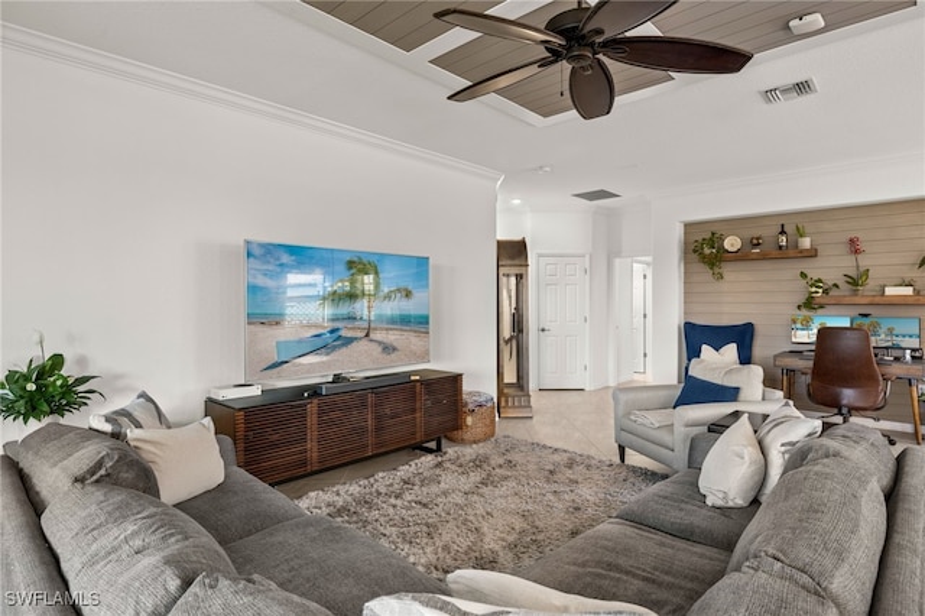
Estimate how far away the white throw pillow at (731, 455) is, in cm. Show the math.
Edge pixels: (748, 415), (705, 502)
Real size: about 39.9 cm
Size in pixels = sqrt((748 - 705)^2 + (502 - 415)^2) = 97 px
Focal length: about 500 px
Distance = focal length * real size / size in pixels = 500 * 39.9 / 97 = 205.7 cm
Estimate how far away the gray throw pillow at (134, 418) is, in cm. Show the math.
Edge pixels: (90, 428), (153, 398)
Real size: about 31.1 cm
Size in pixels = sqrt((153 - 90)^2 + (428 - 398)^2) = 70 px
Distance = focal length * real size / size in pixels = 500 * 31.1 / 70 = 222.1 cm
